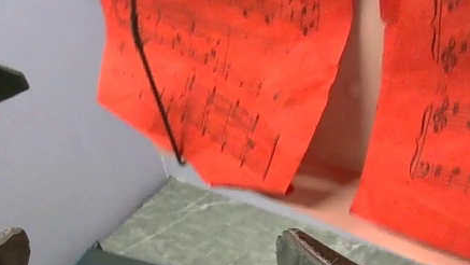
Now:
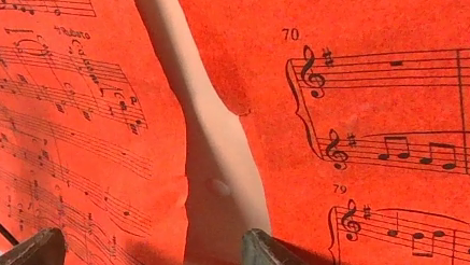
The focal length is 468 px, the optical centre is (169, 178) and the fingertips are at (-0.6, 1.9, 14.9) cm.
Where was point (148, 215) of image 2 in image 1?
[295, 92]
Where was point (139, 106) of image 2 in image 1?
[317, 12]
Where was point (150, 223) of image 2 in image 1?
[295, 98]
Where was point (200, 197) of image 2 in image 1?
[337, 93]
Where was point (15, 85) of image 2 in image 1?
out of view
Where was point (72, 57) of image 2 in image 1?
out of view
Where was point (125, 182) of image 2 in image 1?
[280, 74]
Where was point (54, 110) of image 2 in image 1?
[238, 15]
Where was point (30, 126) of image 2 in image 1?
[209, 29]
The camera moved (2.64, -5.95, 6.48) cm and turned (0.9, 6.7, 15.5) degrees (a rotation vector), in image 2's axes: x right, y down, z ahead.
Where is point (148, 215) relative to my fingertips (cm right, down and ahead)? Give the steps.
Same point in image 1: (295, 92)
Lens distortion: small
Corrected for the turn = (295, 92) rotated by (-0.9, -6.7, -15.5) degrees = (213, 79)
Parallax in y = 79 - 215 = -136 px
Pixels from centre = 79 - 178 = -99 px
Depth = (focal length * move down - pixels from centre * move ahead) / parallax = (468 * (-5.95) - (-99) * 6.48) / (-136) = (-2784.6 - (-641.52)) / (-136) = -2143.08 / (-136) = 15.8 cm
Right of the camera = (x - centre x) * depth / focal length = (148 - 169) * 15.8 / 468 = -0.7 cm
Down from the camera = (y - centre y) * depth / focal length = (215 - 178) * 15.8 / 468 = 1.2 cm
From the fingertips = (right, down, depth) - fingertips = (-0.7, 1.2, 15.8) - (-0.6, 1.9, 14.9) = (-0.1, -0.7, 0.9) cm
If I closed now, would that point be between the fingertips? maybe
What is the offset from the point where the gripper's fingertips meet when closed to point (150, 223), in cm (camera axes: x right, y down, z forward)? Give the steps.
Same point in image 1: (295, 98)
Lens distortion: small
Corrected for the turn = (295, 98) rotated by (-0.9, -6.7, -15.5) degrees = (214, 84)
Parallax in y = 84 - 223 = -139 px
Pixels from centre = 84 - 178 = -94 px
Depth = (focal length * move down - pixels from centre * move ahead) / parallax = (468 * (-5.95) - (-94) * 6.48) / (-139) = (-2784.6 - (-609.12)) / (-139) = -2175.48 / (-139) = 15.7 cm
Right of the camera = (x - centre x) * depth / focal length = (150 - 169) * 15.7 / 468 = -0.6 cm
Down from the camera = (y - centre y) * depth / focal length = (223 - 178) * 15.7 / 468 = 1.5 cm
From the fingertips = (right, down, depth) - fingertips = (-0.6, 1.5, 15.7) - (-0.6, 1.9, 14.9) = (0.0, -0.4, 0.8) cm
If I closed now, would that point be between the fingertips? maybe
